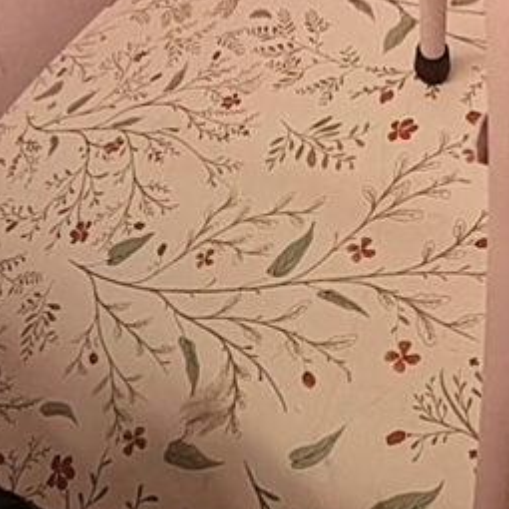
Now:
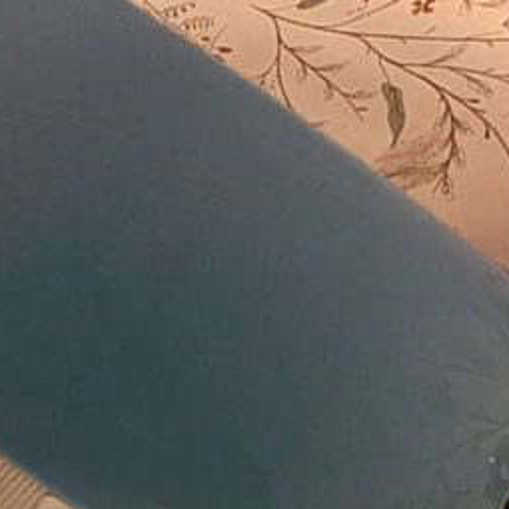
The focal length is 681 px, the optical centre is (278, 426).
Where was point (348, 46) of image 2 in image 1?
[150, 302]
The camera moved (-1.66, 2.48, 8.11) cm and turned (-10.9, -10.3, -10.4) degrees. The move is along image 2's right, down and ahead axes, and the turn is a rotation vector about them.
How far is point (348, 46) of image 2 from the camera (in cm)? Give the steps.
In image 1: (150, 302)
Lens distortion: too large to triangulate
Depth by eye ~ 25.8 cm
